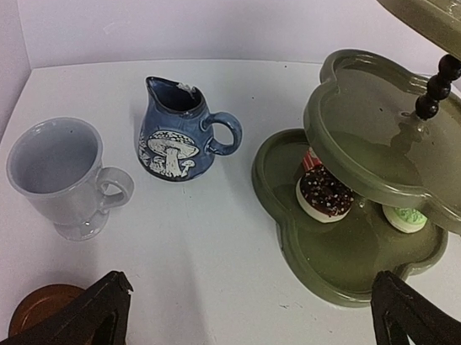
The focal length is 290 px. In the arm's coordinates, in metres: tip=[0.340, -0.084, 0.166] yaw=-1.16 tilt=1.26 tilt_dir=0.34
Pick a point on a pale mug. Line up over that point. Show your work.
Pale mug: pixel (55, 169)
Spot straight below the gripper: (211, 340)
Gap right in the picture ≈ -0.168 m
Gap up in the picture ≈ 0.115 m
Picture right, in the arm's axes = (cos(yaw), sin(yaw)) = (cos(-1.16), sin(-1.16)) = (0.399, -0.917)
Picture up, in the arm's axes = (-sin(yaw), cos(yaw)) = (0.917, 0.399)
Move = gap right * picture right + gap up * picture up = -0.168 * (0.399, -0.917) + 0.115 * (0.917, 0.399) = (0.038, 0.200) m
Target = tip + move = (0.340, -0.084) + (0.038, 0.200) = (0.378, 0.116) m
Distance to move = sqrt(0.038^2 + 0.200^2) = 0.204 m
Lined up before moving (within 0.02 m)? 0.204 >= 0.02, so no
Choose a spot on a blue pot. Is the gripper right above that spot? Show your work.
Blue pot: pixel (179, 146)
Spot straight below the gripper: (211, 340)
Gap right in the picture ≈ -0.054 m
Gap up in the picture ≈ 0.175 m
Picture right, in the arm's axes = (cos(yaw), sin(yaw)) = (cos(-1.16), sin(-1.16)) = (0.399, -0.917)
Picture up, in the arm's axes = (-sin(yaw), cos(yaw)) = (0.917, 0.399)
Move = gap right * picture right + gap up * picture up = -0.054 * (0.399, -0.917) + 0.175 * (0.917, 0.399) = (0.139, 0.119) m
Target = tip + move = (0.340, -0.084) + (0.139, 0.119) = (0.479, 0.035) m
Distance to move = sqrt(0.139^2 + 0.119^2) = 0.183 m
Lined up (within 0.02 m)? 0.183 >= 0.02, so no
